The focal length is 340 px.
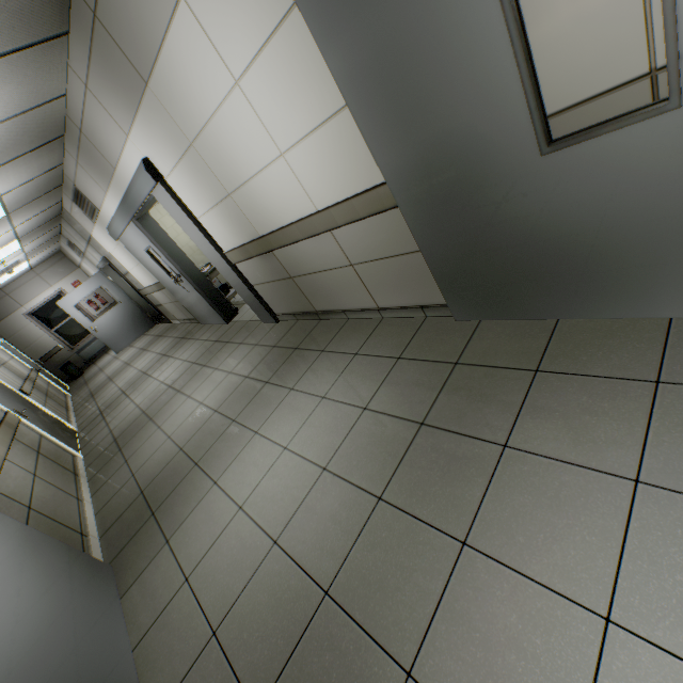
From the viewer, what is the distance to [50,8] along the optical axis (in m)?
2.54

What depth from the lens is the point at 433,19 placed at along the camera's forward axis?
1.40 m

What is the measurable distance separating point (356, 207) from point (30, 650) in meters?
2.91

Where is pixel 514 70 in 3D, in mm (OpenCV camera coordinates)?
(693, -1082, 1365)

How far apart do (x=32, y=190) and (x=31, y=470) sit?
4.41 meters

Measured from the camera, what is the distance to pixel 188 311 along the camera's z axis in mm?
7066

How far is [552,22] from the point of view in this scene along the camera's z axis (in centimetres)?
127

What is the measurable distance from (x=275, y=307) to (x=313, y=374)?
1687 millimetres

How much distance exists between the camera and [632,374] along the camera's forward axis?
161cm

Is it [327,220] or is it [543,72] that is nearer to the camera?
[543,72]

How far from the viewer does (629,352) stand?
1694 millimetres

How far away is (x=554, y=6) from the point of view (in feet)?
4.06

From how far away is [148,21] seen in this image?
234 centimetres

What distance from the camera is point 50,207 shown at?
6.64 metres

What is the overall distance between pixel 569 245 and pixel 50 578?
3.50 m

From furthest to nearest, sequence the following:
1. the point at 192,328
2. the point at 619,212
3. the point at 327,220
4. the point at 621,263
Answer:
1. the point at 192,328
2. the point at 327,220
3. the point at 621,263
4. the point at 619,212

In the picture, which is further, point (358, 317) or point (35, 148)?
point (35, 148)

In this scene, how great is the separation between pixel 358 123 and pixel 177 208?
2876mm

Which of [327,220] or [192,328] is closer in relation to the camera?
[327,220]

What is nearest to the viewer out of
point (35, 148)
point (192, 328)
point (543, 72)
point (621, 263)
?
point (543, 72)

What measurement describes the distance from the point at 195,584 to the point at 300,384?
1.63 metres

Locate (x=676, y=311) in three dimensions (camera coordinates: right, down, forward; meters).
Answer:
(1.63, -0.15, 1.67)

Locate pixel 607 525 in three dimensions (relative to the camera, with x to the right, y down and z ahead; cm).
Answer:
(98, 68, 126)
